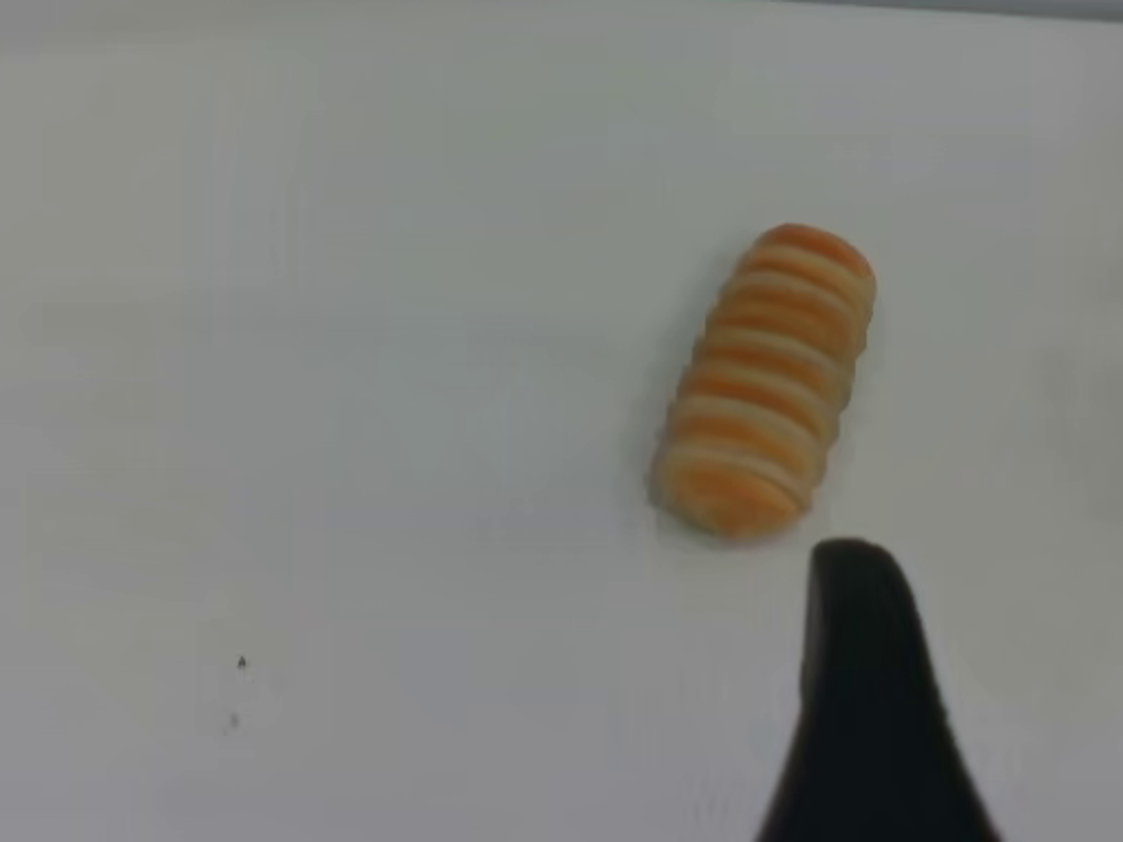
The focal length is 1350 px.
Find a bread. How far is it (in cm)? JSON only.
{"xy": [768, 381], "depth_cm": 51.9}
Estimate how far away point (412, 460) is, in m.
0.528
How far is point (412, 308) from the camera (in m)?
0.571
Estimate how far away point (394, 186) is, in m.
0.609
